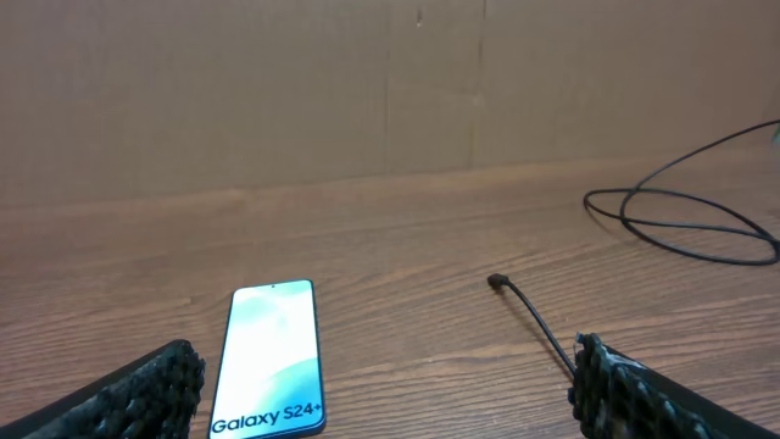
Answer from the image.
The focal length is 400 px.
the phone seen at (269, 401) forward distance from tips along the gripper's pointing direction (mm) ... 117
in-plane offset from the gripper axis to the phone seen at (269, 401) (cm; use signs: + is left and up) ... +8.3, -15.9
